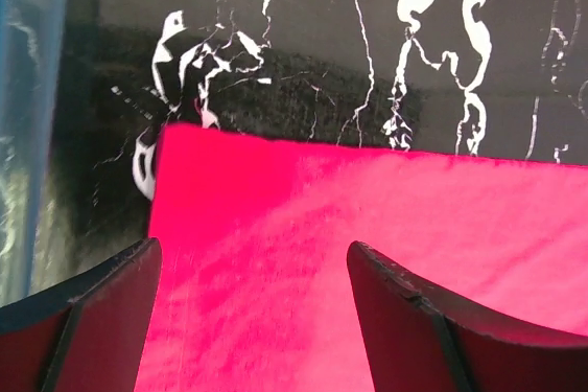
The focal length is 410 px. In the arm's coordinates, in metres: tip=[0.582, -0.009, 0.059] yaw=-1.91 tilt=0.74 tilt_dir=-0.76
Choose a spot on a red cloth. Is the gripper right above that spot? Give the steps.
Red cloth: at (255, 356)
Going straight down, the gripper lands at: (223, 219)
Offset right in the image ~ 0.017 m
Offset up in the image ~ -0.075 m
Image right, in the arm's axes = (cos(yaw), sin(yaw)) = (cos(-1.91), sin(-1.91)) = (-0.333, -0.943)
Image up, in the arm's axes = (-sin(yaw), cos(yaw)) = (0.943, -0.333)
Move = offset right * image right + offset up * image up = 0.017 * (-0.333, -0.943) + (-0.075) * (0.943, -0.333) = (-0.076, 0.009) m
Target = tip + move = (0.582, -0.009) + (-0.076, 0.009) = (0.506, 0.000) m
Distance to move = sqrt((-0.076)**2 + 0.009**2) = 0.077 m
Lined up (within 0.02 m)? 0.077 >= 0.02, so no
